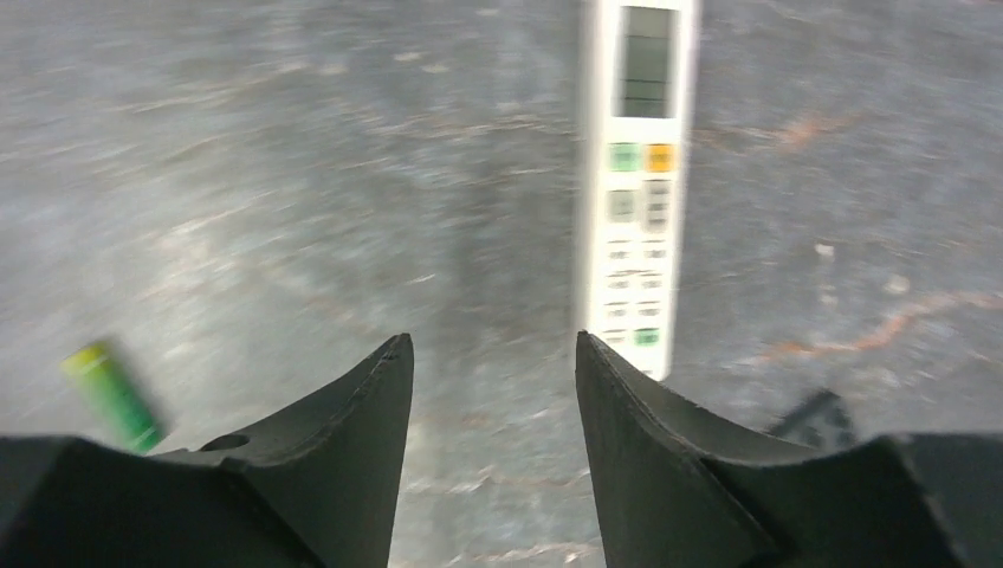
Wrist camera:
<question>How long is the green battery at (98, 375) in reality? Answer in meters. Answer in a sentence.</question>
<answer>The longest measurement of the green battery at (98, 375) is around 0.043 meters.</answer>
